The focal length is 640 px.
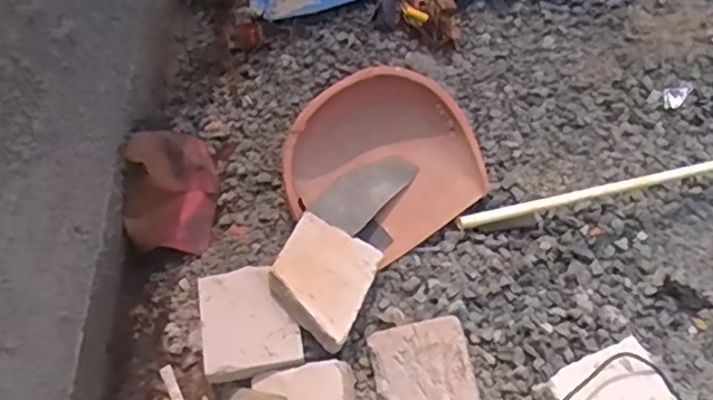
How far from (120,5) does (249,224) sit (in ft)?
1.775

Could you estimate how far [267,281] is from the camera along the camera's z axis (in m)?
1.270

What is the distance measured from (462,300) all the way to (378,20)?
2.346 ft

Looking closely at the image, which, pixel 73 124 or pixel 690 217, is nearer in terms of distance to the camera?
pixel 73 124

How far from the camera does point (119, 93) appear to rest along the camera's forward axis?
1.352 m

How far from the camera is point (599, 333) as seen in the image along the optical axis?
119.8 cm

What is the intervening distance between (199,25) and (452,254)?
97.2 centimetres

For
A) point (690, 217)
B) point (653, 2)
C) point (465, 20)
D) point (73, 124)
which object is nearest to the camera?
point (73, 124)

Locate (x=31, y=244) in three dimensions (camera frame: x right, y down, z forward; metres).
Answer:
(-0.509, 0.069, 1.001)

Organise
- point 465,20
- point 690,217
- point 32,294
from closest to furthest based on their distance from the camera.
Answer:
1. point 32,294
2. point 690,217
3. point 465,20

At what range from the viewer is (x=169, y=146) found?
4.594ft

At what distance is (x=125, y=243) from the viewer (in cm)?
145.2

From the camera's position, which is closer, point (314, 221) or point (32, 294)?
point (32, 294)

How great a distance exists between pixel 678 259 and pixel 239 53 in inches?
43.28

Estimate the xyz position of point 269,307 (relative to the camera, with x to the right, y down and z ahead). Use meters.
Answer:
(-0.169, 0.211, 1.250)

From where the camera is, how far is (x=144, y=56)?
1565 millimetres

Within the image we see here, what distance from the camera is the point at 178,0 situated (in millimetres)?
1801

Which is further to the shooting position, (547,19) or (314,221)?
(547,19)

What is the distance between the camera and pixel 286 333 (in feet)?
4.075

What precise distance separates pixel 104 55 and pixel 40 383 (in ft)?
2.038

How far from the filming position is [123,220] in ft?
4.741

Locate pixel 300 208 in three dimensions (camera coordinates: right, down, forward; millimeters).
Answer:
(-126, 19, 1424)

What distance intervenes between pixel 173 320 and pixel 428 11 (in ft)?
3.036
